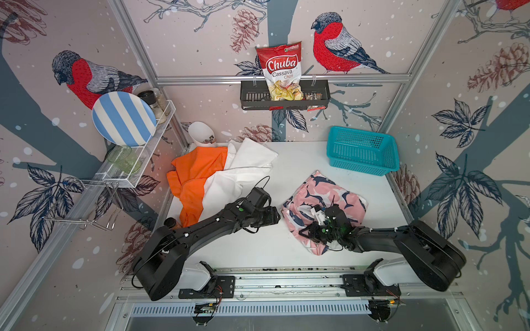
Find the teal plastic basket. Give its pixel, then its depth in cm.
(371, 152), 117.9 cm
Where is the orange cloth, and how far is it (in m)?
(190, 172), 1.075 m
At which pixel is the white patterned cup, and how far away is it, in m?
(202, 135), 1.123 m
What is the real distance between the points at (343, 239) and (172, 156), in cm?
99.9
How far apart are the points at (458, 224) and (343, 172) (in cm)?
49.3
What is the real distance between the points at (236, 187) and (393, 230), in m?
0.705
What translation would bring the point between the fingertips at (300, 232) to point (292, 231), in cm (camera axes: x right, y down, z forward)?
-3.7, -0.6, 0.3
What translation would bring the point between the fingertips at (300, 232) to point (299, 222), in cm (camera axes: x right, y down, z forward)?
-1.1, -5.4, -2.9
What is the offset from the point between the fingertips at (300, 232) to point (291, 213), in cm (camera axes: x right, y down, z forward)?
-4.2, -9.0, -2.8
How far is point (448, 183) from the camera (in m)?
0.781
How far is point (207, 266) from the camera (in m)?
0.672
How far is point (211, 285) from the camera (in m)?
0.645
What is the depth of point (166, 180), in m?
1.046
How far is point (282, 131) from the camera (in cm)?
124.0
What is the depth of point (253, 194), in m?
0.675
